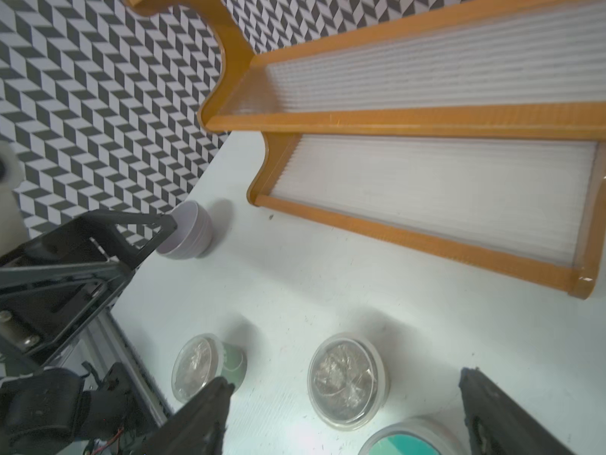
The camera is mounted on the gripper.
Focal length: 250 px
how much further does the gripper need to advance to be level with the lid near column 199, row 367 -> 15.9 centimetres.
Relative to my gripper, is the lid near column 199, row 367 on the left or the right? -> Left.
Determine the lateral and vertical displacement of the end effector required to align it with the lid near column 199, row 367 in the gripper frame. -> Left 17.2 centimetres, down 19.9 centimetres.
